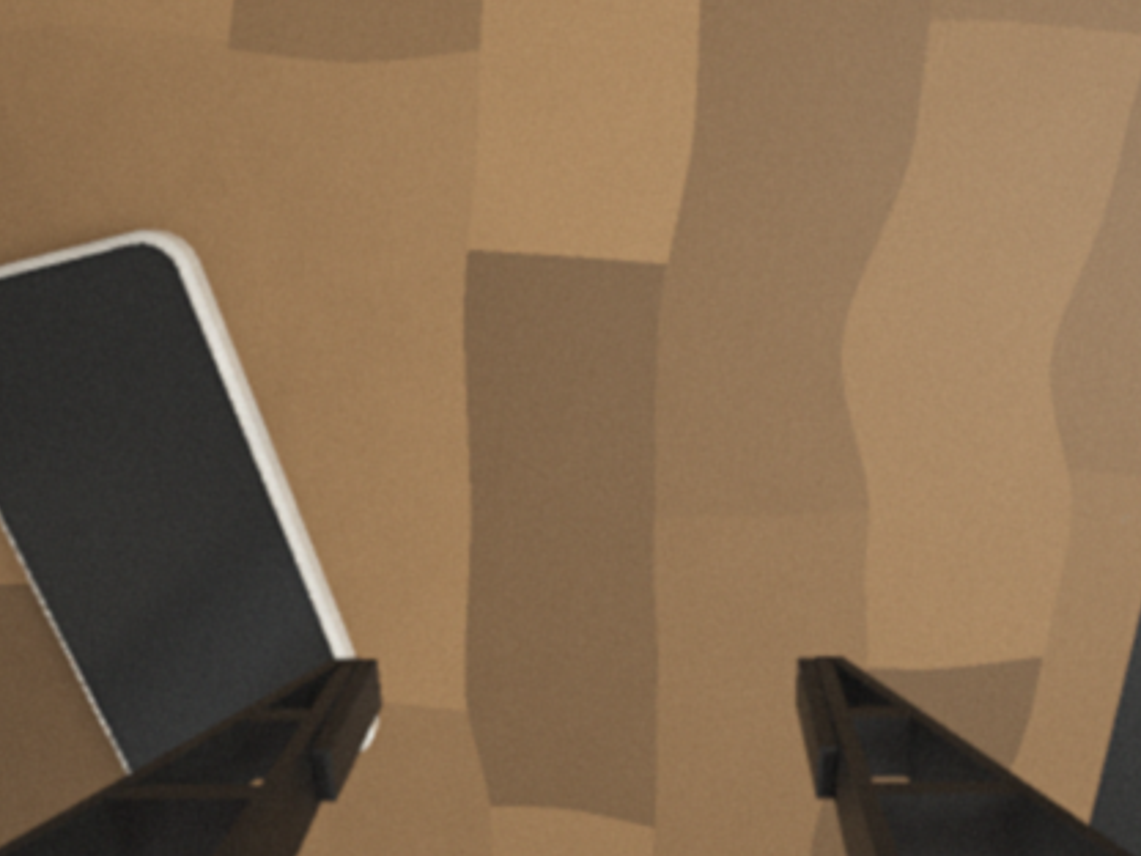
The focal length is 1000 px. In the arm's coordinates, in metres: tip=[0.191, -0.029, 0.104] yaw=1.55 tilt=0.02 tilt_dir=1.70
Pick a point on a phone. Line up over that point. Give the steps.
Phone: pixel (133, 481)
Where the gripper would land: (614, 406)
Gap right in the picture ≈ -0.115 m
Gap up in the picture ≈ -0.015 m
Picture right, in the arm's axes = (cos(yaw), sin(yaw)) = (cos(1.55), sin(1.55)) = (0.021, 1.000)
Picture up, in the arm's axes = (-sin(yaw), cos(yaw)) = (-1.000, 0.021)
Move = gap right × picture right + gap up × picture up = -0.115 × (0.021, 1.000) + (-0.015) × (-1.000, 0.021) = (0.013, -0.115) m
Target = tip + move = (0.191, -0.029) + (0.013, -0.115) = (0.204, -0.144) m
Distance to move = √(0.013² + (-0.115)²) = 0.116 m
Lined up before the move (within 0.02 m)? 0.116 ≥ 0.02, so no
